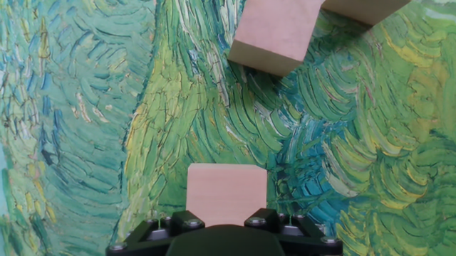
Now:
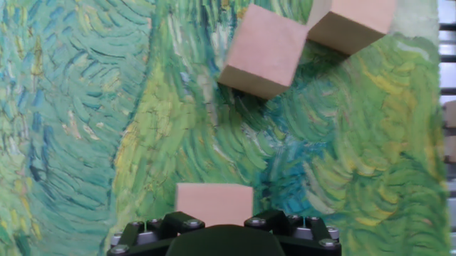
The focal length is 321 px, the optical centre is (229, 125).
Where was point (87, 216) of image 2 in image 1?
[100, 199]
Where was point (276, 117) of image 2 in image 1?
[291, 95]
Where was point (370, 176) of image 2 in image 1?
[397, 156]
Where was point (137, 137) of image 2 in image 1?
[147, 119]
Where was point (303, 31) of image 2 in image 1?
[318, 1]
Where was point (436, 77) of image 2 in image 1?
out of view
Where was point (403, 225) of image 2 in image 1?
[434, 209]
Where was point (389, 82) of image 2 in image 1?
[417, 53]
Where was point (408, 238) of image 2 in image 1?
[440, 222]
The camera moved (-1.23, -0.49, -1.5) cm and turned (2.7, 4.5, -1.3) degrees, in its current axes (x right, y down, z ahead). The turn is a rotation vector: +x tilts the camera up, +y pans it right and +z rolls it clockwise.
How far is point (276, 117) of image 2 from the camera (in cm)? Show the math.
Match in image 1: (291, 95)
Lens distortion: small
With the camera's turn undone = (291, 95) rotated by (-2.7, -4.5, 1.3) degrees = (266, 112)
Disparity in x = 266 - 276 = -10 px
Pixels from centre = 266 - 229 = 37 px
Depth = (focal length * move right - pixels from centre * move ahead) / disparity = (321 * (-1.23) - 37 * (-1.5)) / (-10) = (-394.83 - (-55.5)) / (-10) = -339.33 / (-10) = 33.9 cm
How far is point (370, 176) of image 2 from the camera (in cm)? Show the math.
Match in image 1: (397, 156)
Lens distortion: small
With the camera's turn undone = (397, 156) rotated by (-2.7, -4.5, 1.3) degrees = (366, 173)
Disparity in x = 366 - 370 = -4 px, too small to triangulate
Depth ≈ 34.8 cm
